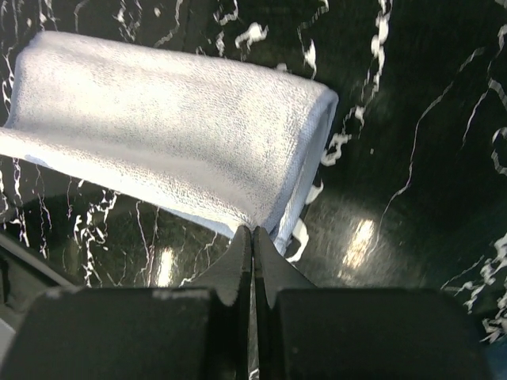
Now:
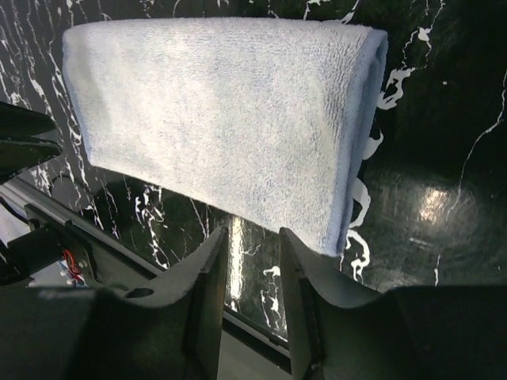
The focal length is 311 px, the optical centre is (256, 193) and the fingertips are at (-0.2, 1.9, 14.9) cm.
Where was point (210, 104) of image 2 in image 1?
[170, 114]
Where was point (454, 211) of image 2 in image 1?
[373, 253]
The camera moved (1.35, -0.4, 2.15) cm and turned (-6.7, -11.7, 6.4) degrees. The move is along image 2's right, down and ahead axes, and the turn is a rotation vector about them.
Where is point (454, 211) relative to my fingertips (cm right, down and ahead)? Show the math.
Match in image 1: (373, 253)
Lens distortion: small
With the camera's turn undone = (373, 253) rotated by (6.7, 11.7, -6.4) degrees = (455, 202)
Parallax in y = 202 − 211 = -9 px, too small to triangulate
Estimated depth ≈ 16.2 cm
Right of the camera = (x − centre x) × depth / focal length = (454 − 256) × 16.2 / 311 = 10.3 cm
Down from the camera = (y − centre y) × depth / focal length = (211 − 193) × 16.2 / 311 = 0.9 cm
From the fingertips = (right, down, depth) − fingertips = (10.3, 0.9, 16.2) − (-0.2, 1.9, 14.9) = (10.5, -1.0, 1.3) cm
Would closing now pinch that exact spot? no
